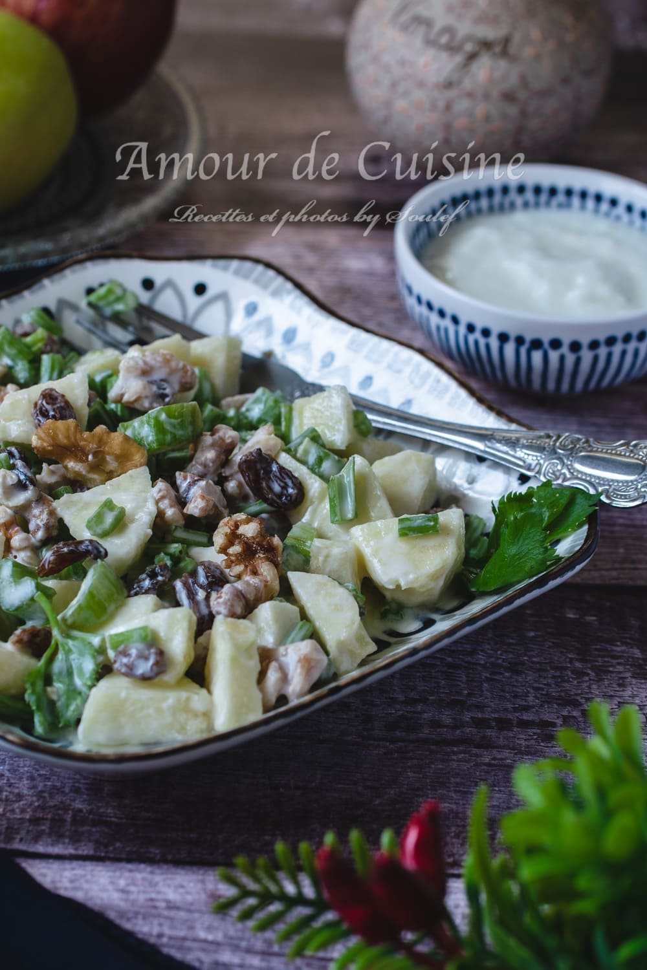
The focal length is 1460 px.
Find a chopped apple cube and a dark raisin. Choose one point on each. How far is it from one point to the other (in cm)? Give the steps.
Chopped apple cube: at (143, 713), depth ≈ 28.1 cm
Dark raisin: at (200, 592), depth ≈ 30.6 cm
Gap in the image plane ≈ 2.3 cm
Depth gap = 30.6 - 28.1 = 2.5 cm
Straight-line distance = sqrt(gap in the image plane^2 + depth gap^2) = sqrt(2.3^2 + 2.5^2) = 3.4 cm
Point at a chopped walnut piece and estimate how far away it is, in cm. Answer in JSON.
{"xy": [87, 451], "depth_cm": 32.8}
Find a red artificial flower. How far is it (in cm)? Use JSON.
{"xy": [425, 848], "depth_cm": 24.2}
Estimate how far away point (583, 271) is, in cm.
41.1
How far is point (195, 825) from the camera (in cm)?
29.4
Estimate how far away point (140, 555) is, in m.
0.319
